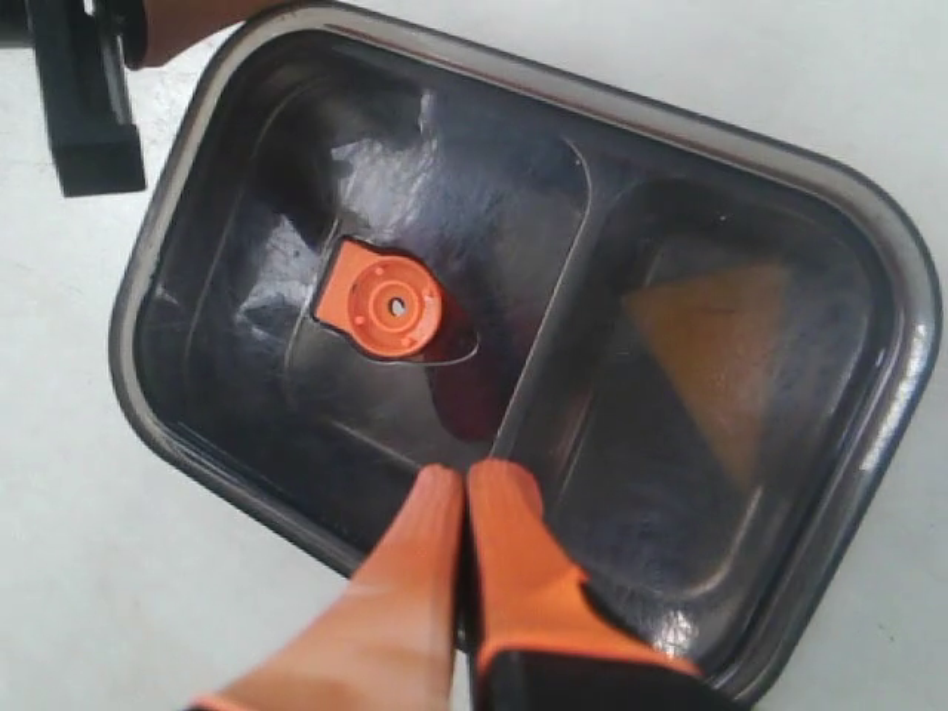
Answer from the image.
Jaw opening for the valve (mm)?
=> Side to side, the width of the valve is about 41 millimeters.
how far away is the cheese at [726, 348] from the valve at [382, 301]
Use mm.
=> Between the valve and the cheese, the distance is 114 millimeters.
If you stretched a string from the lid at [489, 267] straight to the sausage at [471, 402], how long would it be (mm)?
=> The straight-line distance between the lid and the sausage is 52 millimeters.
